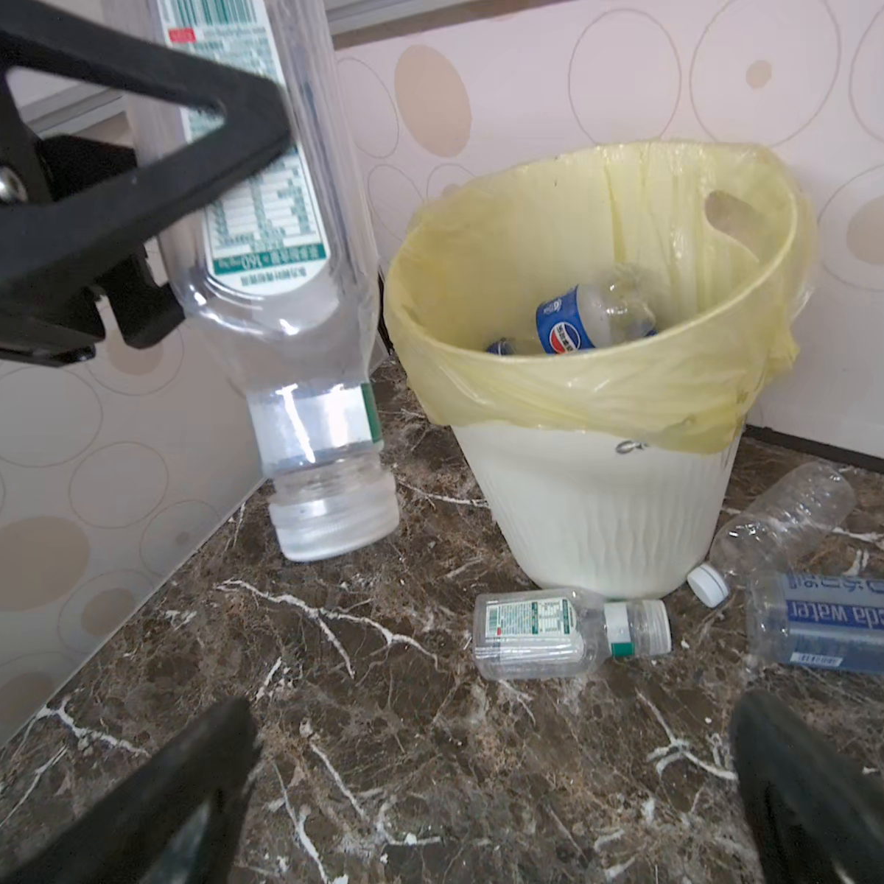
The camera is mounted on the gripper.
Q1. Please tell me the depth of the green-and-white label at (x=545, y=618) as seen from the camera.
(a) 41.0 cm
(b) 14.0 cm
(c) 20.0 cm
(d) 28.6 cm
A1. (a)

Q2. How far away along the pointing direction is the blue label at (x=560, y=317) from the gripper fingertips?
(a) 21.6 cm
(b) 13.5 cm
(c) 8.4 cm
(d) 34.6 cm
A2. (d)

Q3. In which lateral direction, left or right, does the green-and-white label at (x=545, y=618) sit relative to the gripper?
(a) right
(b) left
A3. (a)

Q4. does the tool need to go right to center on the blue label at (x=560, y=317)
(a) Yes
(b) No
A4. (a)

